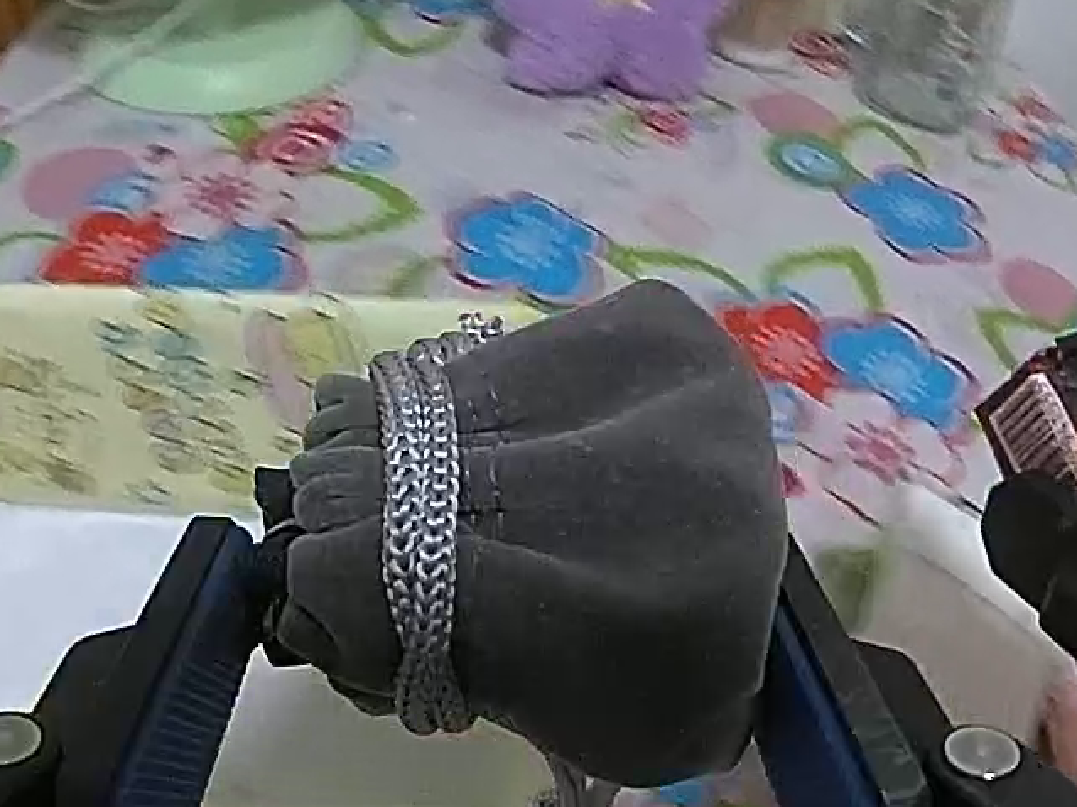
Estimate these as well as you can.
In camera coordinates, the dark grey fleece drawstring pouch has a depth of 9.9cm.
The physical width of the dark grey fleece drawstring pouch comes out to 5.1cm.
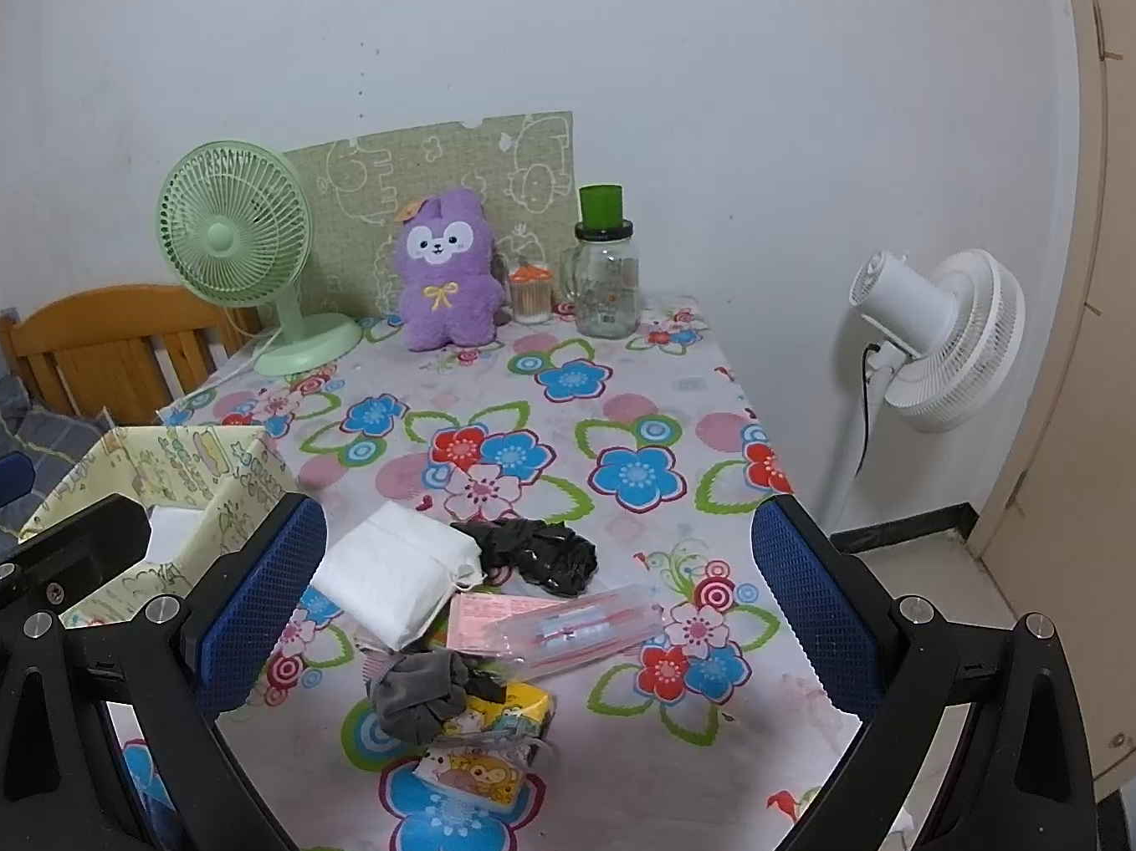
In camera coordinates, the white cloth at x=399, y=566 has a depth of 27.2cm.
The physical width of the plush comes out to 12.3cm.
